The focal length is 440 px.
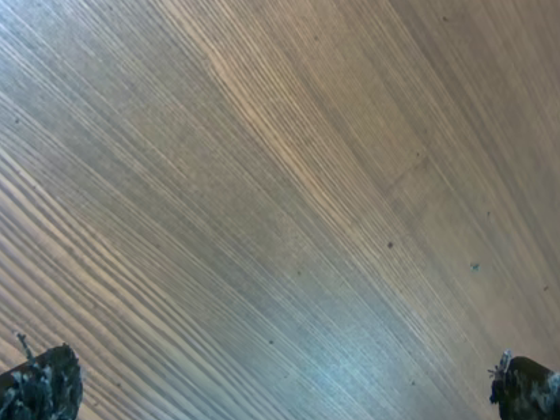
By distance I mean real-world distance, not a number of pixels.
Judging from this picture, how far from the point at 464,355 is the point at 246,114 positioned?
31.4 cm

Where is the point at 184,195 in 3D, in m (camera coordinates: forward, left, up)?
(0.296, 0.063, 0.010)

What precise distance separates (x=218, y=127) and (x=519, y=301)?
1.140 ft

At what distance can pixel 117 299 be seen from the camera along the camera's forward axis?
296 mm

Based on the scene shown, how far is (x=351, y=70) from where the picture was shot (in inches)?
12.52

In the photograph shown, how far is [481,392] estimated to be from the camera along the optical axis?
442mm

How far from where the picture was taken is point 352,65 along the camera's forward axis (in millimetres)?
318

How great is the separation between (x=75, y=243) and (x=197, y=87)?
0.410 feet

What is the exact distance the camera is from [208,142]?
0.965 ft

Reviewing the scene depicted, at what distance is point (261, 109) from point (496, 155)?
220 millimetres

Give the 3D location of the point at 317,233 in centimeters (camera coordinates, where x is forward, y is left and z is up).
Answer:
(33.6, -2.9, -1.8)

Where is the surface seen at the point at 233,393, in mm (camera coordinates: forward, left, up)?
(341, 36, -143)

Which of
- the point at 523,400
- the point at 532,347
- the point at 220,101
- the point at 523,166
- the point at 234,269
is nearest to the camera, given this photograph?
the point at 523,400

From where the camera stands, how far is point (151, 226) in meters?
0.293

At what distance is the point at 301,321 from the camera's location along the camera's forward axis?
0.348m

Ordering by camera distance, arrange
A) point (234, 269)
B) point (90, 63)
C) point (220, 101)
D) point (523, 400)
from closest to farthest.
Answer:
point (523, 400)
point (90, 63)
point (220, 101)
point (234, 269)

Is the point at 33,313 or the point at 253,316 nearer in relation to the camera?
the point at 33,313

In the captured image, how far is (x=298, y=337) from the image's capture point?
350 millimetres

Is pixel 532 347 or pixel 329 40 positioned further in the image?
pixel 532 347

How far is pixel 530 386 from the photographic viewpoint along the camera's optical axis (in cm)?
8.3

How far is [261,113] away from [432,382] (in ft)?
0.992

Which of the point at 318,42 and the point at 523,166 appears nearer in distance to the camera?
the point at 318,42

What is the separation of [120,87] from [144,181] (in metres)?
0.058
